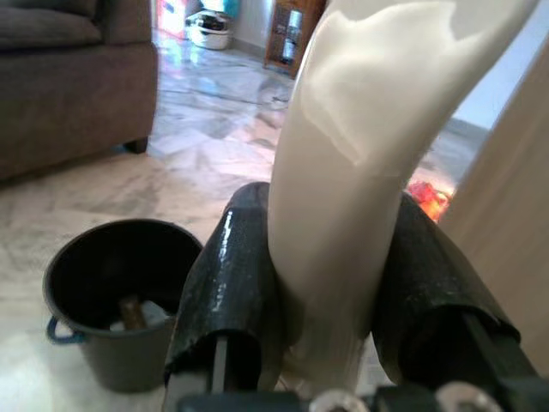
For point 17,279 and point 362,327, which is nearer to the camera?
point 362,327

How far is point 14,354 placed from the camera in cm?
81.5

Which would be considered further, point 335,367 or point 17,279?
point 17,279

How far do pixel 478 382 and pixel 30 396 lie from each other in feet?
3.26

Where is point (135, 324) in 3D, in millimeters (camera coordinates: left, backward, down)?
(335, -835, 297)

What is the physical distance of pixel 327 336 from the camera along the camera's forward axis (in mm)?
66

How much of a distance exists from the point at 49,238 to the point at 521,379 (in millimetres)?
1222

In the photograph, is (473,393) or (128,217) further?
(128,217)

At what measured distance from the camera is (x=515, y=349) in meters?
0.08

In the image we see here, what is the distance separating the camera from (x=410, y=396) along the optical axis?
7.2 cm

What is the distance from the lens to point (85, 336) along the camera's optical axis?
585 mm

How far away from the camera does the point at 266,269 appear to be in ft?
0.20

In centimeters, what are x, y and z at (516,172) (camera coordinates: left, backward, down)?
(-46.2, -66.3, -5.6)

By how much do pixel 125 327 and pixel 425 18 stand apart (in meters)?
0.92

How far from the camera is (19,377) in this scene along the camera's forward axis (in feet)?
2.60

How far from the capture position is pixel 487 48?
0.07 metres

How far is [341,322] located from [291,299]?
0.035 feet

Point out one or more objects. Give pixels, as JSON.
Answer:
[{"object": "cream dustpan handle", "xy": [365, 145]}]
